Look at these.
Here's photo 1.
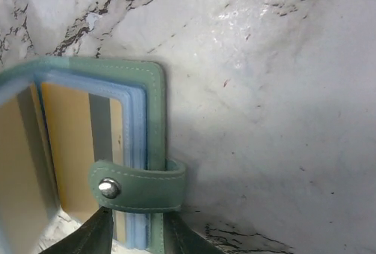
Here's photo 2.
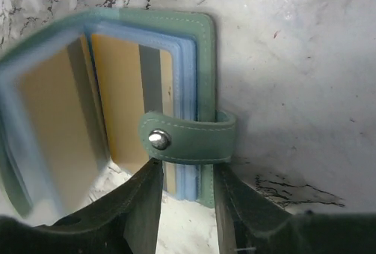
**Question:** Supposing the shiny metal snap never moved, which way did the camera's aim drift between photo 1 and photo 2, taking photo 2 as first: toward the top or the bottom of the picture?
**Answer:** the top

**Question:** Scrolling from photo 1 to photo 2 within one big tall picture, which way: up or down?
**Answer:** down

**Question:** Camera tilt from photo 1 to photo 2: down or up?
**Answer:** down

